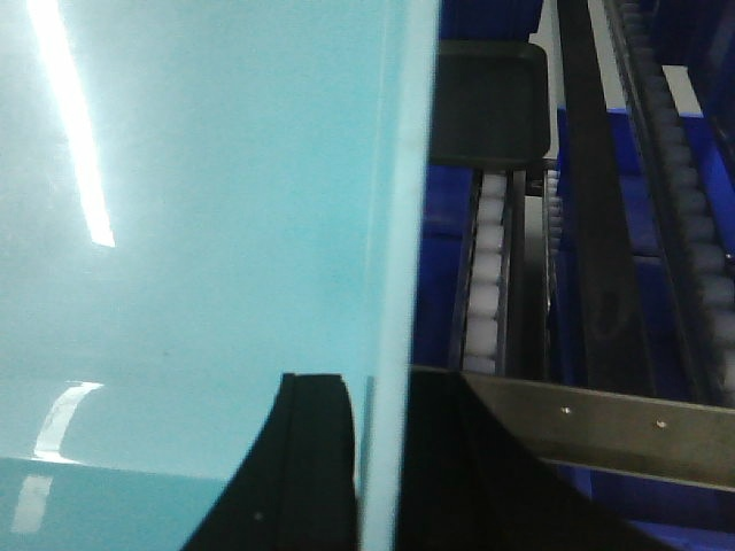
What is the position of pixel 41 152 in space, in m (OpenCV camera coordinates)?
(-0.113, -0.036, 0.201)

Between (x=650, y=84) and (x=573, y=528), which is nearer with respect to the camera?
(x=573, y=528)

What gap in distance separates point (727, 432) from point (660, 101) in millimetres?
414

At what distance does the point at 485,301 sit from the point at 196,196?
0.317 meters

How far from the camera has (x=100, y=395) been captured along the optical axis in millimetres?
205

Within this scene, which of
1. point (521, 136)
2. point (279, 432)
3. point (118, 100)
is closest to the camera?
point (279, 432)

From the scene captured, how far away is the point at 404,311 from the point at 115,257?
0.474 feet

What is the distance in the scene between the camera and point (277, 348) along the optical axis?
0.199 m

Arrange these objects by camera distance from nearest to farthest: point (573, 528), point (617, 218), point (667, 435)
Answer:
1. point (573, 528)
2. point (667, 435)
3. point (617, 218)

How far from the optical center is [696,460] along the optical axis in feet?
1.181

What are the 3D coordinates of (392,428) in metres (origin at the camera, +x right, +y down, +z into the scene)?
(0.004, 0.024, 0.079)

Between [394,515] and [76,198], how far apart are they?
174 mm

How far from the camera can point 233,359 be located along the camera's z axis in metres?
0.200

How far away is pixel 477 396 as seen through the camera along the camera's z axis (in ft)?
0.319

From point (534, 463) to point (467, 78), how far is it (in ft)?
2.010

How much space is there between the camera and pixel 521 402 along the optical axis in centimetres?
36.2

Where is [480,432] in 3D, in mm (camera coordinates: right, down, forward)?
(18, 27, 87)

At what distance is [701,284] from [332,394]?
44.1cm

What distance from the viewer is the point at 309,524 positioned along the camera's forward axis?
71 millimetres

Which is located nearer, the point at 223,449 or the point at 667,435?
the point at 223,449

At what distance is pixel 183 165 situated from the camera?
0.200 meters

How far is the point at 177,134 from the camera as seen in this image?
0.199 m

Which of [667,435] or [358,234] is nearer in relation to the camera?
[358,234]
